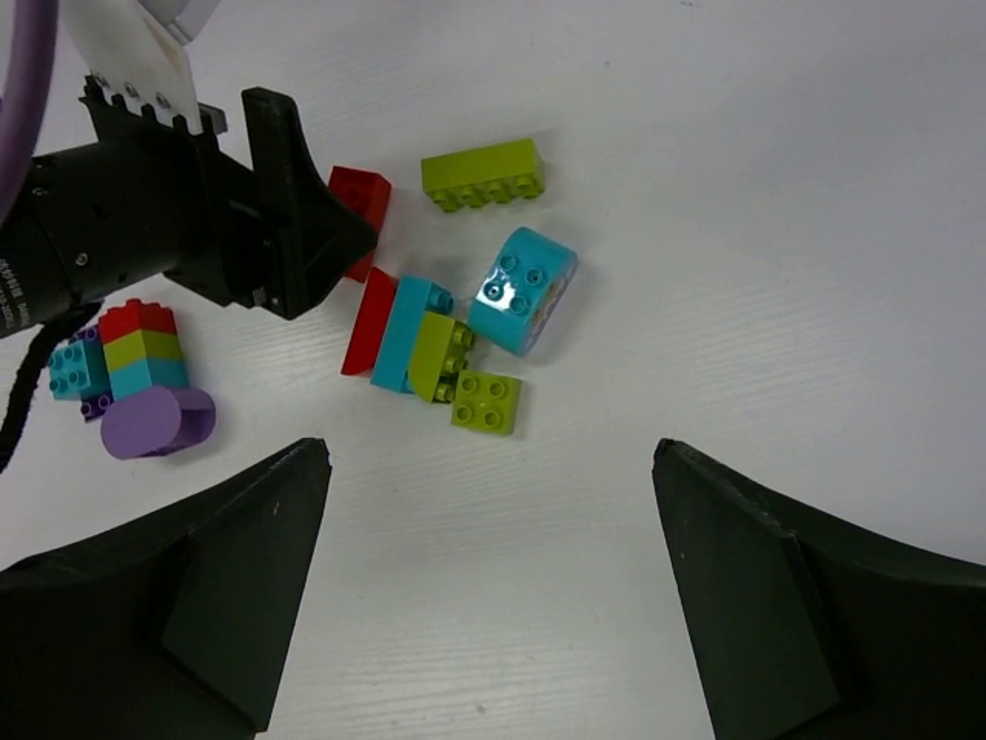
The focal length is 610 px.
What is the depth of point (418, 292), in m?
0.328
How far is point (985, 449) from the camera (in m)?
0.278
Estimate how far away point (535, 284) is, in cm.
30.1
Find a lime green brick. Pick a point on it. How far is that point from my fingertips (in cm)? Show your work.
Where the fingertips would meet: pixel (487, 452), depth ≈ 14.9 cm
Lime green brick: pixel (498, 173), depth ≈ 32.2 cm
Forward = object depth − fingertip depth = 32.2 − 14.9 = 17.3 cm
Right of the fingertips ≈ 0.6 cm
Down from the fingertips ≈ -12.4 cm
Straight-line distance = √(forward² + right² + down²) = √(17.3² + 0.6² + (-12.4)²) = 21.3 cm
